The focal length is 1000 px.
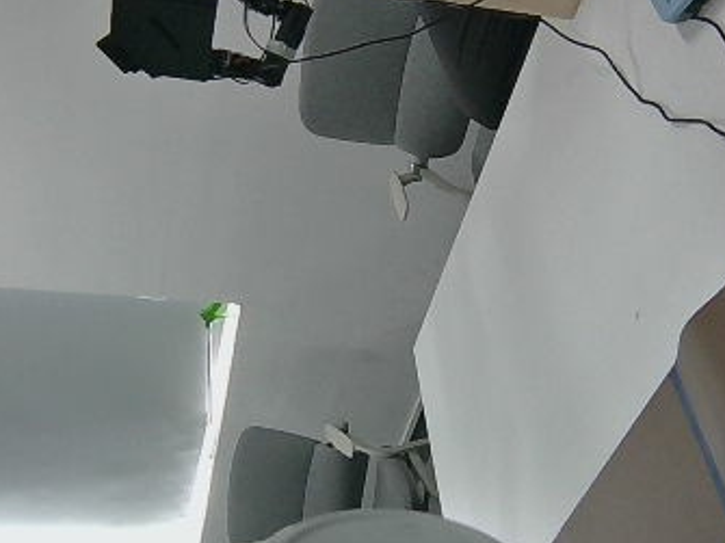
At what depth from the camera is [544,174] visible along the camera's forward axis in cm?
126.9

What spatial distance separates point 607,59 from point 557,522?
0.530 m

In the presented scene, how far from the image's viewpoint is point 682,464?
721mm

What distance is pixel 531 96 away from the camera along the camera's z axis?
1.328 meters

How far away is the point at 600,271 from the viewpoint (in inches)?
43.17

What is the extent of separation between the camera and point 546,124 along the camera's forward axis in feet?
4.178

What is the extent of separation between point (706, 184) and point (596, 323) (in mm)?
241

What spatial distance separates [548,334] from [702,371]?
0.518 metres

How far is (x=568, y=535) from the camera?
89.0 centimetres

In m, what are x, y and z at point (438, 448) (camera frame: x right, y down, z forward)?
(0.120, 0.282, 1.581)

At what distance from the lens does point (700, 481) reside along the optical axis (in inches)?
27.49

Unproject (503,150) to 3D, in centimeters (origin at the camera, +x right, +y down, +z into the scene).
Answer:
(19.8, -17.1, 141.0)

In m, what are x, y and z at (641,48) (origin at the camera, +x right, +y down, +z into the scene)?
(0.291, -0.232, 1.044)

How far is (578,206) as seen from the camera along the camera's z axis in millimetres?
1164

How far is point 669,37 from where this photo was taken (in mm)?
991
